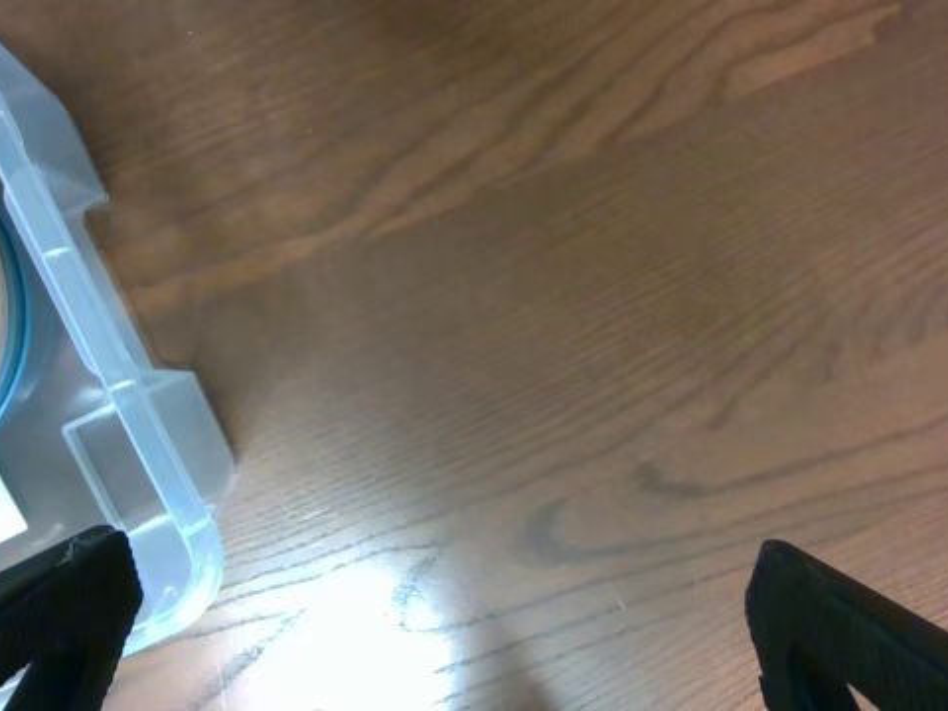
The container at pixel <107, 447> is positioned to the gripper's left.
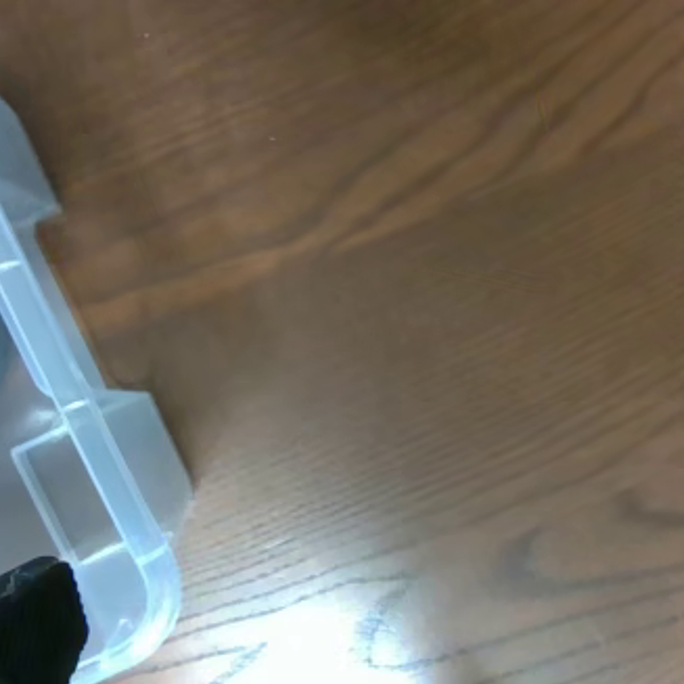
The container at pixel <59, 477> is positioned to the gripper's left.
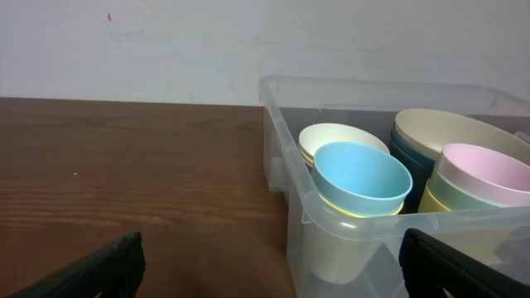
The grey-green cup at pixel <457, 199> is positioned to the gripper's right.
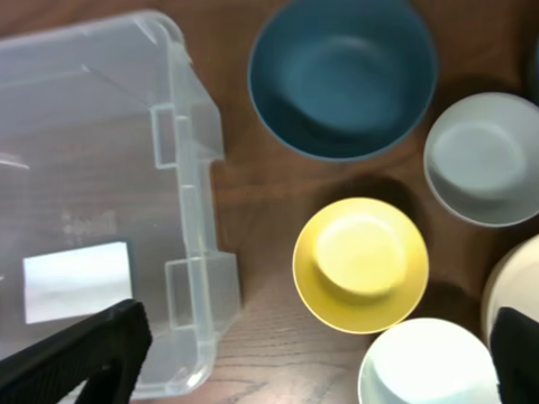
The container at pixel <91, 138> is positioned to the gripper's left.
